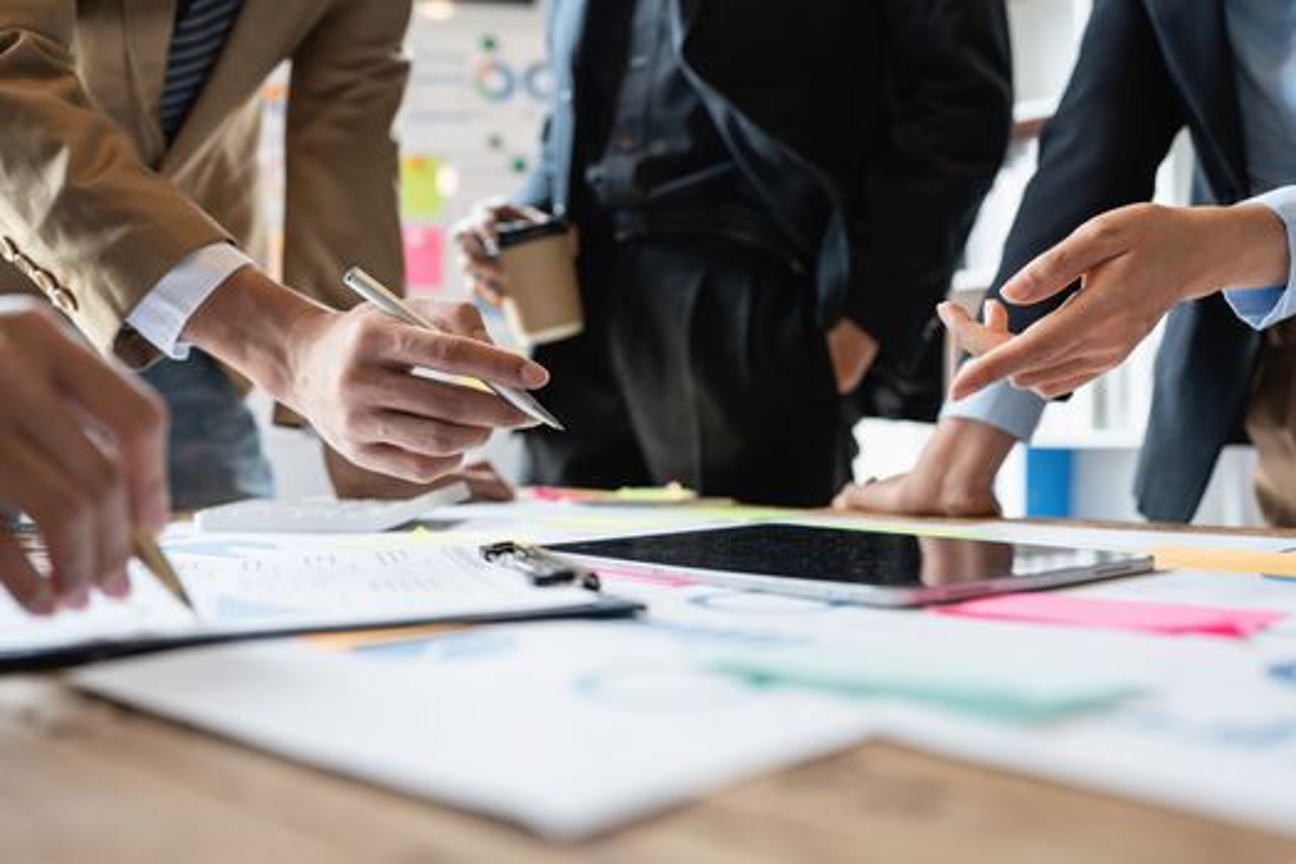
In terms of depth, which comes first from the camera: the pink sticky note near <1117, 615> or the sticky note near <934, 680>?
Of the two, the pink sticky note near <1117, 615> and the sticky note near <934, 680>, the one nearest the camera is the sticky note.

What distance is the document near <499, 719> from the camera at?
The document near <499, 719> lies at roughly 0.662 m from the camera.

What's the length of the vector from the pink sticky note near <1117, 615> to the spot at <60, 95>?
In the real scene, the pink sticky note near <1117, 615> and the spot at <60, 95> are separated by 0.701 m, point to point.

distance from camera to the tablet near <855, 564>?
The camera is separated from the tablet near <855, 564> by 0.934 m.

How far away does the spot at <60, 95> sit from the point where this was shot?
Along the camera's viewing axis, the spot at <60, 95> is 1.208 m out.

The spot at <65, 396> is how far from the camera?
In this image, the depth of the spot at <65, 396> is roughly 0.754 m.

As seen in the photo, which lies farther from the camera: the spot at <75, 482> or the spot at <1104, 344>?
Given the spot at <75, 482> and the spot at <1104, 344>, the farther one from the lens is the spot at <1104, 344>.

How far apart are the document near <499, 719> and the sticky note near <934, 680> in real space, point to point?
The document near <499, 719> and the sticky note near <934, 680> sit about 0.148 m from each other.

